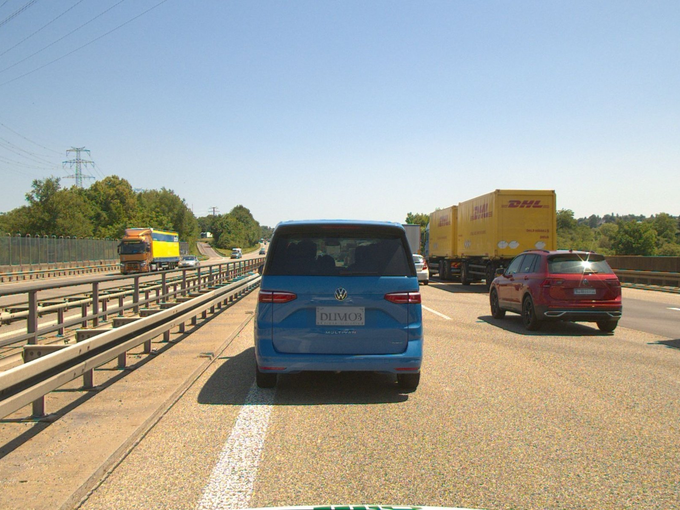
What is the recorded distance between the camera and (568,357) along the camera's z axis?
34.4 ft

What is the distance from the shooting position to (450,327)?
14736mm

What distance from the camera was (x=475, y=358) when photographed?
33.5 ft

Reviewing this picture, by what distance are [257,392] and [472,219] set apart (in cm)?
2620

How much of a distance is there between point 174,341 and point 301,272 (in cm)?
473

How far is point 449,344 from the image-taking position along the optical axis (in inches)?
466

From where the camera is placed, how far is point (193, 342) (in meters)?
11.3

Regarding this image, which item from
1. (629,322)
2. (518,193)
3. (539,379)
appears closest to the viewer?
(539,379)

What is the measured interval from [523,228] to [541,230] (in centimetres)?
77

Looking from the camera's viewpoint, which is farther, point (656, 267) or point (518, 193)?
point (656, 267)

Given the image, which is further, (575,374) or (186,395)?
(575,374)

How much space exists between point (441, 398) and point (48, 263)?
204ft

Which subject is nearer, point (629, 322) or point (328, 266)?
point (328, 266)

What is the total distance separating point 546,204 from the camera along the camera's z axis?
93.7ft

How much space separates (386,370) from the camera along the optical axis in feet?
23.3

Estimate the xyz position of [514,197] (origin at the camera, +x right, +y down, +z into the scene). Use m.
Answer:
(7.21, -2.26, 28.48)

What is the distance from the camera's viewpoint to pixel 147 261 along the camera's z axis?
212 ft

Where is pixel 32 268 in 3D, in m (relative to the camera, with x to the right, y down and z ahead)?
(-26.46, 1.11, 58.71)

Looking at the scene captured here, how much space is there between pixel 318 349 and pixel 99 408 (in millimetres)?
2201

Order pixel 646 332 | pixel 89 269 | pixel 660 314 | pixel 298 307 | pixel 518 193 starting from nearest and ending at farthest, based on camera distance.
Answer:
pixel 298 307 → pixel 646 332 → pixel 660 314 → pixel 518 193 → pixel 89 269

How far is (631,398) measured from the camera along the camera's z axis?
295 inches

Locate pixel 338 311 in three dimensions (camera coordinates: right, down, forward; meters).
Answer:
(-0.01, 0.57, 7.26)

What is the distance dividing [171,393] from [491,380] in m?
3.88
